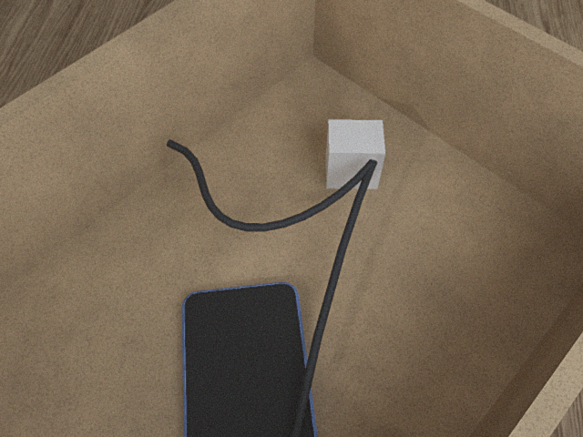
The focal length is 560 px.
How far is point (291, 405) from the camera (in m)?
0.324
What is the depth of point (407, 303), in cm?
36.5
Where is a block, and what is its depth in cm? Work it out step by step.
Location: (353, 150)
Opposite edges: (326, 154), (384, 154)
Span in the image = 384 - 326 = 58 px
Physical span ≈ 3.9 cm
Distance = focal length × physical span / span in the image = 560 × 3.9 / 58 = 37.7 cm
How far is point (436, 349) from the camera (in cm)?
34.9
